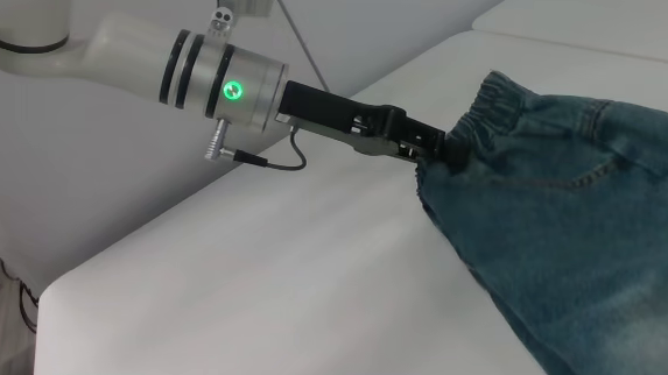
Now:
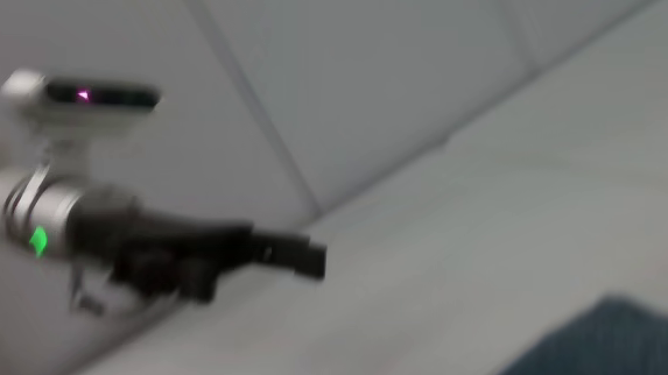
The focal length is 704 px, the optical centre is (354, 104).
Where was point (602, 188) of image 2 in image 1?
[630, 91]
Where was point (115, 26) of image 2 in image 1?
out of view
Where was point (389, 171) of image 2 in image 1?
[401, 72]
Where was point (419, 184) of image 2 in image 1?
[431, 86]
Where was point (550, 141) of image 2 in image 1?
[575, 41]
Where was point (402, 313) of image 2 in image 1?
[409, 220]
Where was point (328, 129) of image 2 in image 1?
[336, 27]
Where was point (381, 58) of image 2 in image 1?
out of view
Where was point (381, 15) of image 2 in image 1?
out of view
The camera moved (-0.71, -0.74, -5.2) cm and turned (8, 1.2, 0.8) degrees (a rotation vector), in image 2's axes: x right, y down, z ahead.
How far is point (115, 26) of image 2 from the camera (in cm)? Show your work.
In image 1: out of view, so can't triangulate
Estimated depth: about 81.5 cm
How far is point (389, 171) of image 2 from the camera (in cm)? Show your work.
In image 1: (401, 72)
Lens distortion: small
Corrected for the turn = (401, 72) rotated by (-8, -1.2, -0.8) degrees = (387, 170)
Parallax in x = 387 - 389 = -2 px, too small to triangulate
Estimated depth: about 93.9 cm
